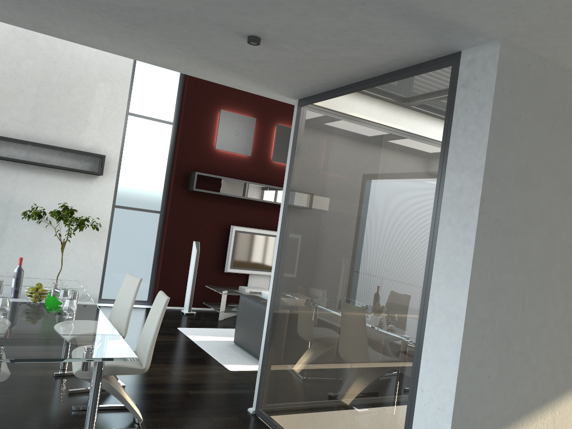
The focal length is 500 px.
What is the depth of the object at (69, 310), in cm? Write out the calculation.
Opposite edges: (68, 298), (68, 319)
Real span ~ 14.6 cm
Span in the image = 319 - 298 = 21 px
Distance from the camera = focal length * real span / span in the image = 500 * 14.6 / 21 = 347.6 cm
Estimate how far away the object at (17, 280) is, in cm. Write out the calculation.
Opposite edges: (21, 257), (14, 298)
Real span ~ 33.7 cm
Span in the image = sqrt((21 - 14)**2 + (298 - 257)**2) = 42 px
Distance from the camera = focal length * real span / span in the image = 500 * 33.7 / 42 = 401.2 cm
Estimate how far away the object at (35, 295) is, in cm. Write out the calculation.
Opposite edges: (24, 290), (49, 293)
Real span ~ 19.8 cm
Span in the image = sqrt((49 - 24)**2 + (293 - 290)**2) = 25 px
Distance from the camera = focal length * real span / span in the image = 500 * 19.8 / 25 = 396.0 cm
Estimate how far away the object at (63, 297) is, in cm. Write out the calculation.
Opposite edges: (63, 288), (63, 304)
Real span ~ 12.1 cm
Span in the image = 304 - 288 = 16 px
Distance from the camera = focal length * real span / span in the image = 500 * 12.1 / 16 = 378.1 cm
